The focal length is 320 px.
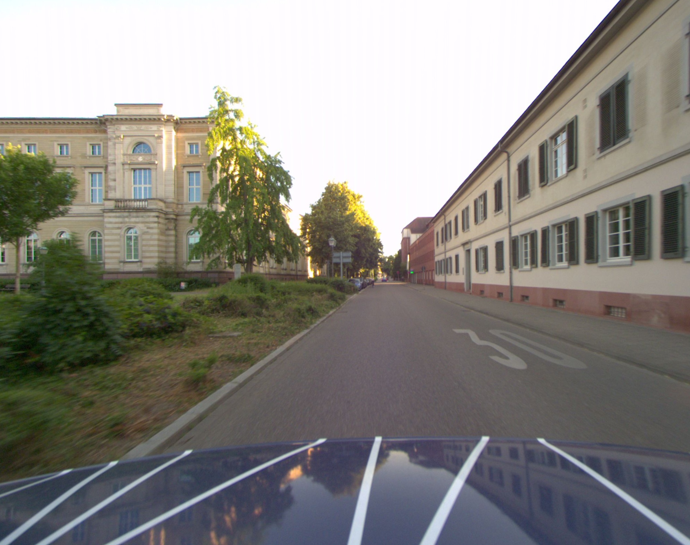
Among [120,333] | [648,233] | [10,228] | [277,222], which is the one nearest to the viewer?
[120,333]

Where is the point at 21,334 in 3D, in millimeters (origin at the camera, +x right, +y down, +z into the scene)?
(-4127, 807, 4591)

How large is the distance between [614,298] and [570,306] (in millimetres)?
2076

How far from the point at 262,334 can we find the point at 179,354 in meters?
2.06

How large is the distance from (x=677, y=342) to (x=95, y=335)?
10.8 metres

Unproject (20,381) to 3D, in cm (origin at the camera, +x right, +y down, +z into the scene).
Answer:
(-440, 150, 486)

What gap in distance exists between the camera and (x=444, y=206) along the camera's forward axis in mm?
30119

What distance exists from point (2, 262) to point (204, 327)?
43.9 m

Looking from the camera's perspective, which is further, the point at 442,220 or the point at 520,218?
the point at 442,220

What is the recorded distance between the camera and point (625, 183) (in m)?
7.84

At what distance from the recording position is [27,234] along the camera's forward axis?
1614 cm

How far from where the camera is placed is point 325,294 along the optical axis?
18.7 metres

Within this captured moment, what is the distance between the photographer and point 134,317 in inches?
270

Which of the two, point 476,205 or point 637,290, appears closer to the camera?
point 637,290

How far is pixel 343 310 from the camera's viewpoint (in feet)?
52.8

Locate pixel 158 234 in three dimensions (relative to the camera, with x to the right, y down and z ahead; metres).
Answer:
(-18.18, -3.72, 33.97)

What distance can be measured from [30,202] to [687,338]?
938 inches

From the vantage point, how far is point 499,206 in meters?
17.3

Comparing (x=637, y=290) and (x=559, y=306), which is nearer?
(x=637, y=290)

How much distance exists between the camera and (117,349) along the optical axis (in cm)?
531

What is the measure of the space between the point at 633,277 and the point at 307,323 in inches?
371

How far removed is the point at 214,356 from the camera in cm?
659

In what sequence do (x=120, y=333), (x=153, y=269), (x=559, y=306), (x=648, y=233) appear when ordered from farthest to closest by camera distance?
(x=153, y=269), (x=559, y=306), (x=648, y=233), (x=120, y=333)
